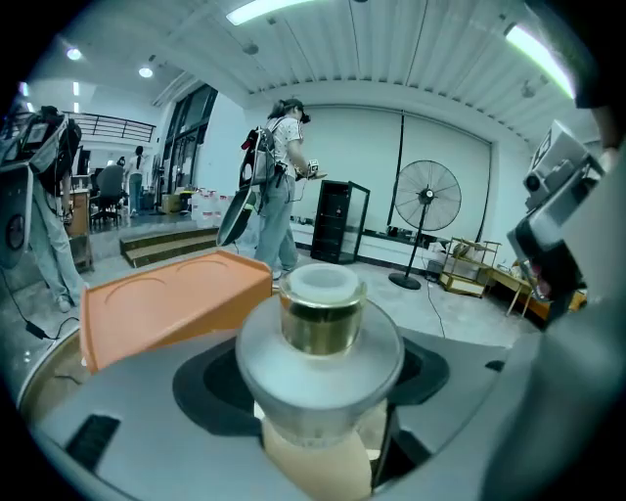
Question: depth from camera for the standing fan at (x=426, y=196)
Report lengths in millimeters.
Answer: 1359

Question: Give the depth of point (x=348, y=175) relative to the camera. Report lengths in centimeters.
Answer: 220.7

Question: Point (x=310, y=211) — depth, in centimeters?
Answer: 250.2

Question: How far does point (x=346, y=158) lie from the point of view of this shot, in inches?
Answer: 84.7

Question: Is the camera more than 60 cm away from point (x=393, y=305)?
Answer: yes

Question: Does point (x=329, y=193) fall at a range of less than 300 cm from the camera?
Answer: yes

